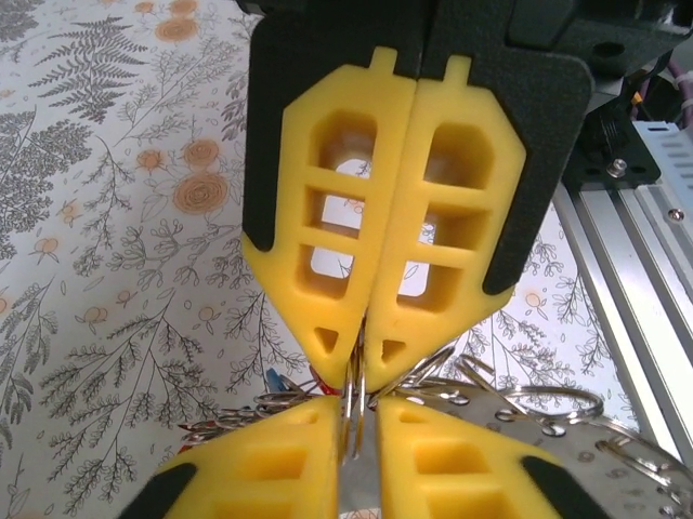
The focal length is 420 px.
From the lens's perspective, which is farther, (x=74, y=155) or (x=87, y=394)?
(x=74, y=155)

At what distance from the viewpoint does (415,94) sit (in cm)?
7.0

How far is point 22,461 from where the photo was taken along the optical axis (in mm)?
214

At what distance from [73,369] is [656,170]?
0.416 meters

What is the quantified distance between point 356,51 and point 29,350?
0.271m

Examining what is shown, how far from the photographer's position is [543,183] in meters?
0.072

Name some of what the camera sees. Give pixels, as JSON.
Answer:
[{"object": "keyring", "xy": [352, 415]}]

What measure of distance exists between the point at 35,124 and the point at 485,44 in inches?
15.74

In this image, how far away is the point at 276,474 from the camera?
74 mm

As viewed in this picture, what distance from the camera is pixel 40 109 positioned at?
0.351 meters

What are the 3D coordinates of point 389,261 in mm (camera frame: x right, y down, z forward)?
(7, 0, 79)

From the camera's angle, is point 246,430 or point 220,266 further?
point 220,266

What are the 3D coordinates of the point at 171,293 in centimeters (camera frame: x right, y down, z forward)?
(-11.2, 2.1, 26.4)

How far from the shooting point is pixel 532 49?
0.066 meters

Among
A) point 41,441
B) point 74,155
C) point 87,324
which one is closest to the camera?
point 41,441

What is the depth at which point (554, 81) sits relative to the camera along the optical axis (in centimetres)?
6.6

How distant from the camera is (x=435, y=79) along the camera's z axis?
0.223 feet

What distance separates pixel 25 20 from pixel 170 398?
0.431 m
